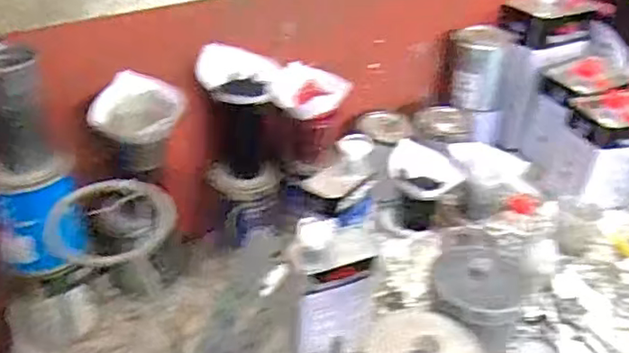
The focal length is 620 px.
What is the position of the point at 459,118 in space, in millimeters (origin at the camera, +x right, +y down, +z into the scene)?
(256, -103, 1102)

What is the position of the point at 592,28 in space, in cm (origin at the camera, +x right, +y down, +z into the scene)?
(54.1, -28.8, 121.3)

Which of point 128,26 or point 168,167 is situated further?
point 168,167

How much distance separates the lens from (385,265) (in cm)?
97.4

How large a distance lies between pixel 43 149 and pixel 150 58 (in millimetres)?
182

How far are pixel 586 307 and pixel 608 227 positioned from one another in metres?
0.240

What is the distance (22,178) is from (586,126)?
2.906 ft

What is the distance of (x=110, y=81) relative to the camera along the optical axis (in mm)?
803

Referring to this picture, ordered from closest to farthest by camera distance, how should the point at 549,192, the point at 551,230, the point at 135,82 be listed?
the point at 135,82 → the point at 551,230 → the point at 549,192

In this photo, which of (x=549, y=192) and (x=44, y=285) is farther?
(x=549, y=192)

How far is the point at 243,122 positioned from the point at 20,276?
0.374 meters

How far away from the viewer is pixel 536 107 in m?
1.194

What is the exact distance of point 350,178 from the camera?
88.6 centimetres

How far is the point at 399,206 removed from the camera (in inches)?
40.96

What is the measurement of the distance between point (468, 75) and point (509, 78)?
11.6cm

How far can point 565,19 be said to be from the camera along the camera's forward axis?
1179mm

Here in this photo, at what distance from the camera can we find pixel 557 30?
3.860ft

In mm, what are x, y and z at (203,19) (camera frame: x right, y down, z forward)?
(-154, -218, 865)

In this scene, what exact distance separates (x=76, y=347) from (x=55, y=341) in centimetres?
2.8

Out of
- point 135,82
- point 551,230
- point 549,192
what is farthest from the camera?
point 549,192

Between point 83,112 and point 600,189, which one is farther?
point 600,189

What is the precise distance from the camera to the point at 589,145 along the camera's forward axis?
1078mm

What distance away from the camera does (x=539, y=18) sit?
116.1 centimetres
